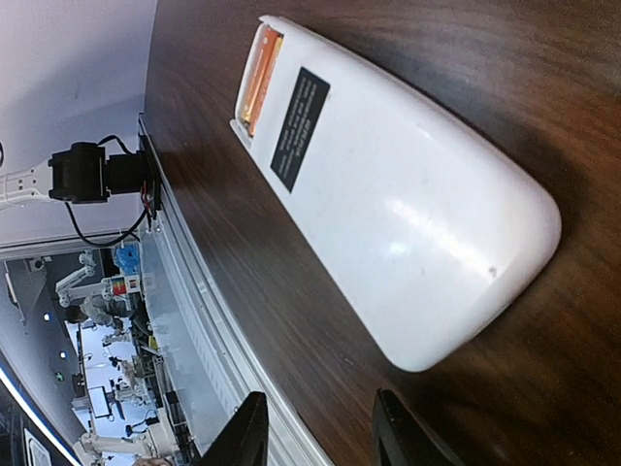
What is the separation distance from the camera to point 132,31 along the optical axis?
1.535 feet

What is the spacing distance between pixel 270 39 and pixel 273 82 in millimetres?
20

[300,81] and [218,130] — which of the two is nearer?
[300,81]

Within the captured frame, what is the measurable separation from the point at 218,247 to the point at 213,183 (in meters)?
0.045

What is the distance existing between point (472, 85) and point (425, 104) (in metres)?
0.017

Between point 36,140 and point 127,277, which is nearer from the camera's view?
point 36,140

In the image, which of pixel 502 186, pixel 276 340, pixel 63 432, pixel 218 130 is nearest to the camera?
pixel 502 186

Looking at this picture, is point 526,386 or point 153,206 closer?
point 526,386

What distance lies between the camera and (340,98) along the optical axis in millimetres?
80

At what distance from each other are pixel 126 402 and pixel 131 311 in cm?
101.2

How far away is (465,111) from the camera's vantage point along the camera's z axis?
0.070 m

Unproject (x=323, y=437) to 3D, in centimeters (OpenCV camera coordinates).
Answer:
(0.4, 10.3, 14.2)

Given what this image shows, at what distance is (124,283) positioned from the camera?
2.817 ft

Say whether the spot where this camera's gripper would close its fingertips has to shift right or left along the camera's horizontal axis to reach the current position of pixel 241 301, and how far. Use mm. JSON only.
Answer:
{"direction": "left", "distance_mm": 48}

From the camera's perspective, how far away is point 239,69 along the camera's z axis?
170 mm

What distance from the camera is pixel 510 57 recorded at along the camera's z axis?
5.8 centimetres

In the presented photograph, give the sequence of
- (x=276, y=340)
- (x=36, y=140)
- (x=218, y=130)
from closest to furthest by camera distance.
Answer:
(x=276, y=340) < (x=218, y=130) < (x=36, y=140)

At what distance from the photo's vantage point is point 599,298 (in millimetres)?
48

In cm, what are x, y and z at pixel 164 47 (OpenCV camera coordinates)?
(-20.1, -24.5, 36.1)

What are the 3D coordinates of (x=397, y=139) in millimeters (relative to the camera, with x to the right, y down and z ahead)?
(17, -19, 66)

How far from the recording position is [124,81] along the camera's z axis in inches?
20.71

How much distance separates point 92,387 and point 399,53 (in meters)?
3.965

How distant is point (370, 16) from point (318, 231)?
7.1 cm

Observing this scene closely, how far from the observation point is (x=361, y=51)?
0.311 feet

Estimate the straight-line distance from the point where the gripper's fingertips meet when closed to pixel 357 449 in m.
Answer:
0.052

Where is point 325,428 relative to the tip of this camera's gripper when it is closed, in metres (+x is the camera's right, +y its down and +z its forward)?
(0.003, 0.041, 0.047)

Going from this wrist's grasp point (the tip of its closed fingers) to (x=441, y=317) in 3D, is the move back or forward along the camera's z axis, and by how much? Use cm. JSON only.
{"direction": "back", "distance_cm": 3.0}
